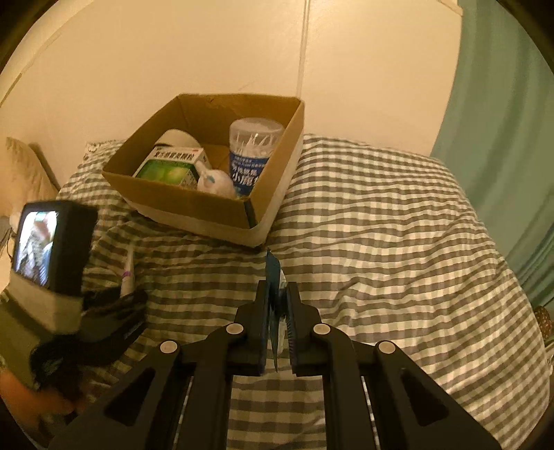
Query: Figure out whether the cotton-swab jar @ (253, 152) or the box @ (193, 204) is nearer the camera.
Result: box
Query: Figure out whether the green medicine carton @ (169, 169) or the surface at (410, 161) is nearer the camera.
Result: green medicine carton @ (169, 169)
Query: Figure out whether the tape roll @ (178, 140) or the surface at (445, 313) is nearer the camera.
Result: surface at (445, 313)
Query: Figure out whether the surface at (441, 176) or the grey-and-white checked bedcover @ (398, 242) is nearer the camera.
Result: grey-and-white checked bedcover @ (398, 242)
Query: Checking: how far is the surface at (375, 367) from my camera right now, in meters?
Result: 0.053
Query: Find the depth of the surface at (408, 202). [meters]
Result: 0.285
